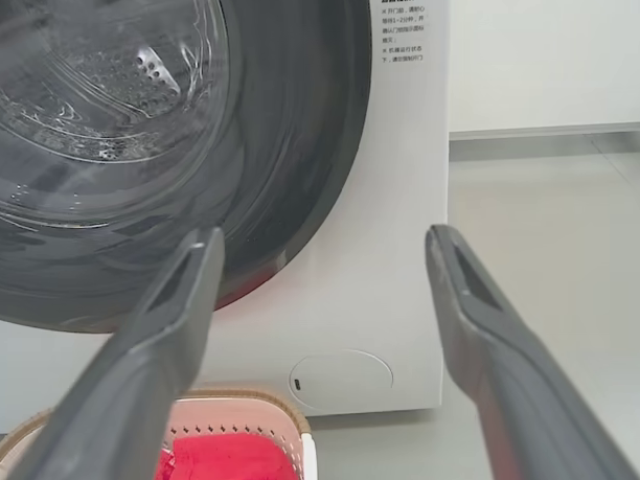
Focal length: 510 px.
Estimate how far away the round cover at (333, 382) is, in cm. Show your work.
Physical span: about 11.7 cm
Edge pixels: (289, 385), (393, 378)
Span in pixels = sqrt((393 - 289)^2 + (385 - 378)^2) = 104 px
Depth = focal length * physical span / span in pixels = 510 * 11.7 / 104 = 57.4 cm
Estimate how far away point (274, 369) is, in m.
0.557
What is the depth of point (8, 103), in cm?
42.4
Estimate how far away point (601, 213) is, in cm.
94.0
